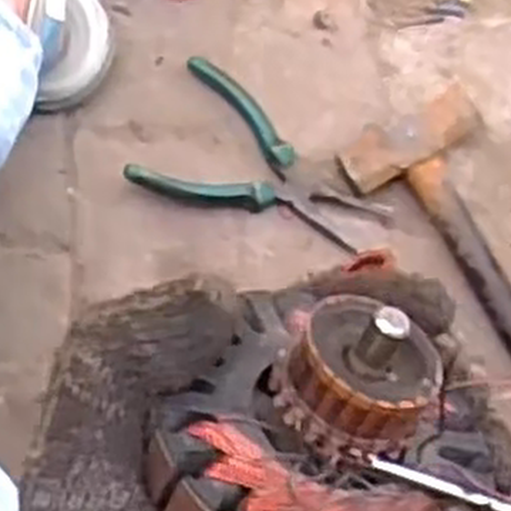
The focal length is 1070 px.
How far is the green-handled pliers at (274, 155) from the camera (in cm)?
76.8
